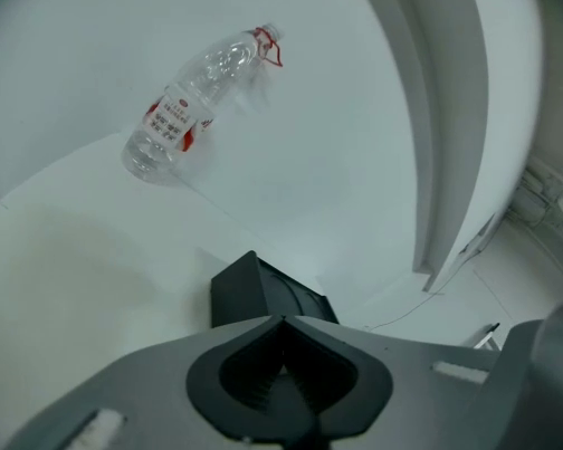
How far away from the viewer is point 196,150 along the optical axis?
0.293 metres

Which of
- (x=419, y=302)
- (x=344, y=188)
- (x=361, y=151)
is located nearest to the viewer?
(x=361, y=151)

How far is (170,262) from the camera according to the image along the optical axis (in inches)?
7.04

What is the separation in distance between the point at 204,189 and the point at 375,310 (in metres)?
1.803

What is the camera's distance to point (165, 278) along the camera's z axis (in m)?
0.160

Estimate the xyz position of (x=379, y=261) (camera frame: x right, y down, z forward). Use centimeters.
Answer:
(52.6, 19.3, 82.0)

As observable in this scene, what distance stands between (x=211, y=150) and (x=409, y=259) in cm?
124.7

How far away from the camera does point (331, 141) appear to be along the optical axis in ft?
1.172

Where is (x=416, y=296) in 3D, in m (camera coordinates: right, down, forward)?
(1.498, 0.771, 1.486)

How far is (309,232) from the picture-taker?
52.8cm

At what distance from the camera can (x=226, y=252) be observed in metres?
0.296

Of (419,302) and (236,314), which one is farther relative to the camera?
(419,302)

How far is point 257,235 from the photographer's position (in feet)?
1.548

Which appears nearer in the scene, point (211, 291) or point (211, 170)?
point (211, 291)

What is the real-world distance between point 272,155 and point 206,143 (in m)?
0.135

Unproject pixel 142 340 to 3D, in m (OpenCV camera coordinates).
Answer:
(-0.118, 0.096, 0.099)

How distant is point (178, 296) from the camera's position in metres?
0.159

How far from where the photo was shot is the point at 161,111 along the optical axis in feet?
0.558

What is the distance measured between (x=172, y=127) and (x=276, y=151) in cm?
20.6

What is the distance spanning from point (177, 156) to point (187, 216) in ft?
0.370

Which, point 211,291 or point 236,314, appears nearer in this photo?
point 236,314

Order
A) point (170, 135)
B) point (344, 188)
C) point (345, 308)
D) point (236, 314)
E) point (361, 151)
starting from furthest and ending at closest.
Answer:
1. point (345, 308)
2. point (344, 188)
3. point (361, 151)
4. point (170, 135)
5. point (236, 314)

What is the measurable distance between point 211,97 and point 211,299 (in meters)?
0.303
